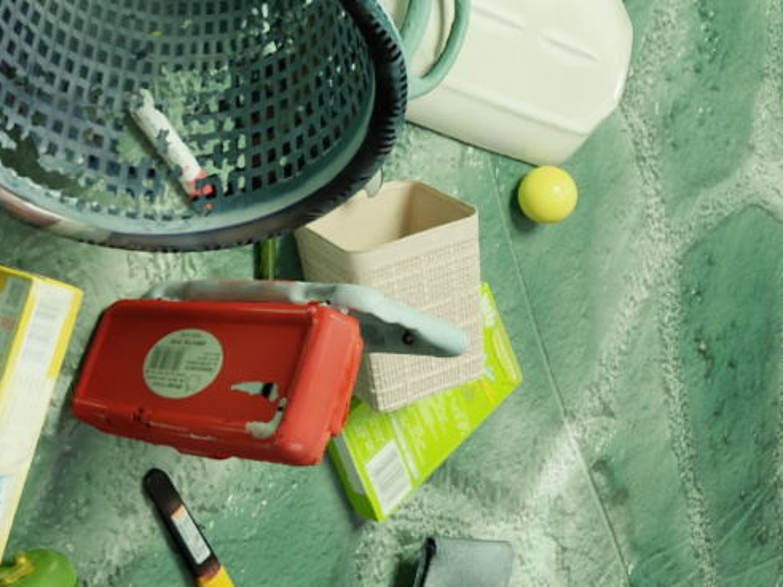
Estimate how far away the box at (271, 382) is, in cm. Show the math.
Endpoints: (96, 322), (465, 350)
Physical span ~ 19.1 cm
Apparent span = sqrt((465 - 96)**2 + (350 - 322)**2) = 370 px
Focal length ~ 1460 px
Depth = focal length * physical span / apparent span = 1460 * 19.1 / 370 = 75.4 cm
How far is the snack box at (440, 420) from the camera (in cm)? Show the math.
Endpoints: (503, 324), (341, 487)
Physical span ~ 15.2 cm
Apparent span = sqrt((503 - 341)**2 + (487 - 324)**2) = 230 px
Depth = focal length * physical span / apparent span = 1460 * 15.2 / 230 = 96.5 cm
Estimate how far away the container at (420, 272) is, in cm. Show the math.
Endpoints: (388, 182), (388, 411)
Physical span ~ 13.8 cm
Apparent span = 411 - 182 = 229 px
Depth = focal length * physical span / apparent span = 1460 * 13.8 / 229 = 88.0 cm
